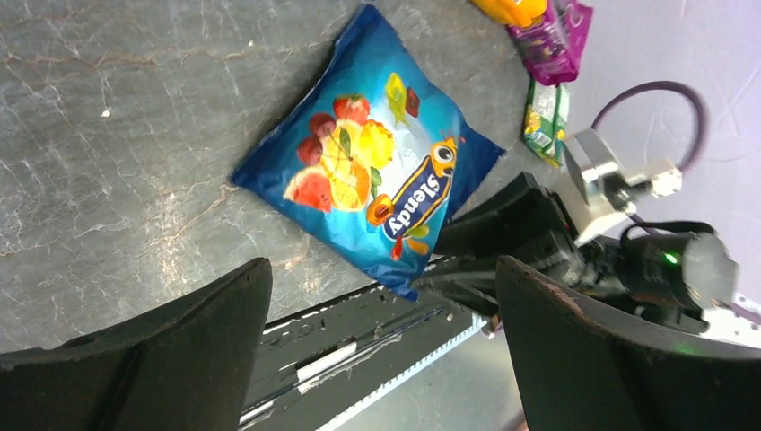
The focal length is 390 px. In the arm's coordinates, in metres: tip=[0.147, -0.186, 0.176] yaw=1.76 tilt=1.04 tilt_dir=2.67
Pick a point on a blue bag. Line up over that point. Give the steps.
Blue bag: pixel (373, 162)
Going straight down, the gripper lands at: (203, 223)
Offset right in the picture: about 0.117 m
Offset up in the picture: about 0.040 m
Picture right, in the arm's axes = (cos(yaw), sin(yaw)) = (cos(1.76), sin(1.76)) = (-0.188, 0.982)
Picture up, in the arm's axes = (-sin(yaw), cos(yaw)) = (-0.982, -0.188)
Move = offset right * picture right + offset up * picture up = 0.117 * (-0.188, 0.982) + 0.040 * (-0.982, -0.188) = (-0.061, 0.107) m
New position = tip + move = (0.147, -0.186) + (-0.061, 0.107) = (0.086, -0.079) m
Length of the move = sqrt((-0.061)^2 + 0.107^2) = 0.123 m
Lined up before the move (within 0.02 m)? 0.123 >= 0.02, so no
